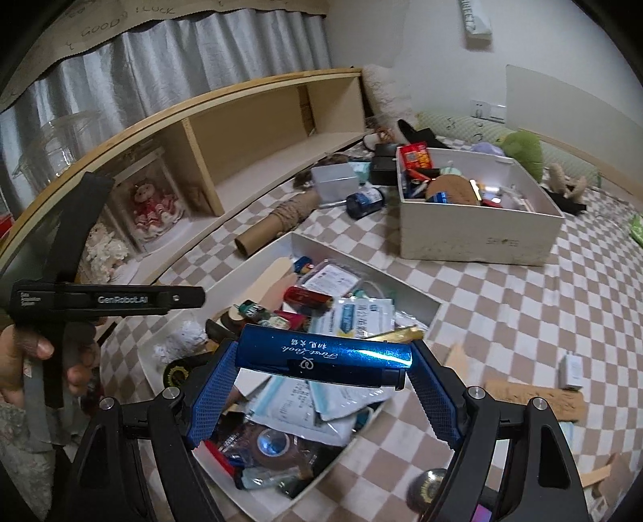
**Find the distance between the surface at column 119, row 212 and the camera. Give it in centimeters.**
40.3 centimeters

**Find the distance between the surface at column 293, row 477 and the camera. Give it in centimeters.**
17.1 centimeters

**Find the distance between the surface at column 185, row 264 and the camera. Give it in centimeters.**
45.6 centimeters

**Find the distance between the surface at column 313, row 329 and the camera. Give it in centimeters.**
28.5 centimeters

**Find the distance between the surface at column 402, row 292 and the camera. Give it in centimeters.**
31.3 centimeters

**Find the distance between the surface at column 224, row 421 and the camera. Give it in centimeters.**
20.7 centimeters

